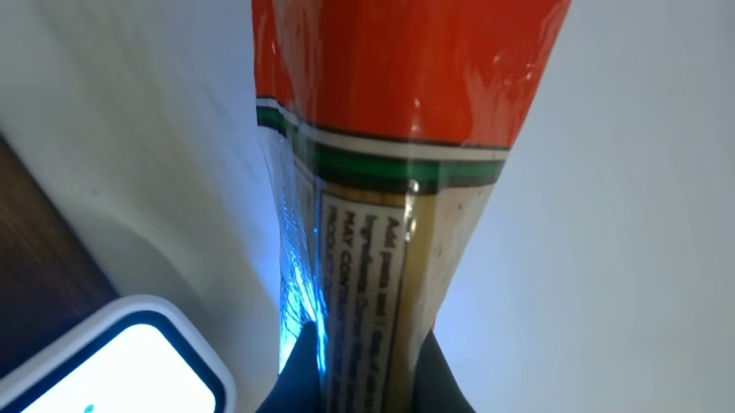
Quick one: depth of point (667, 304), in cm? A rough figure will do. 15cm
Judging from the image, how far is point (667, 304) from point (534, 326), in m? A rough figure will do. 0.05m
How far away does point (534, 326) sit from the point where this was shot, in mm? 175mm
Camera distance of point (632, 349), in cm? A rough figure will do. 17cm
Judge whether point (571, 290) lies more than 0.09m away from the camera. yes
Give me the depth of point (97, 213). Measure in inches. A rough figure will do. 9in
